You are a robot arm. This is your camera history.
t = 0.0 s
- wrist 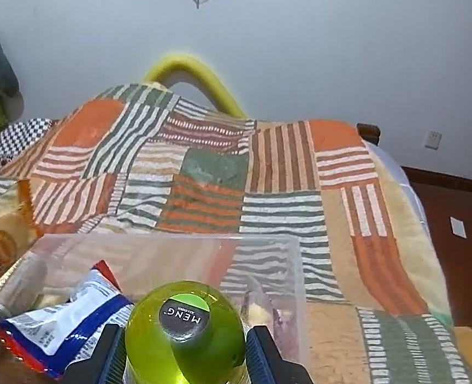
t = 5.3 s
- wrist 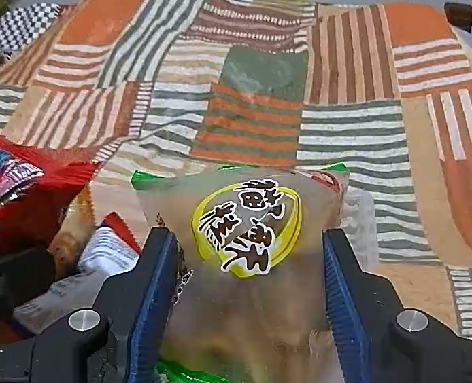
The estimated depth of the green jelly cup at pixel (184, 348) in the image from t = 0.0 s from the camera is 0.09 m.
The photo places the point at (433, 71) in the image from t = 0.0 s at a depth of 1.34 m.
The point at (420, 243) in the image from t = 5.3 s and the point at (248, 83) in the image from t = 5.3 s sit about 0.30 m from each other.
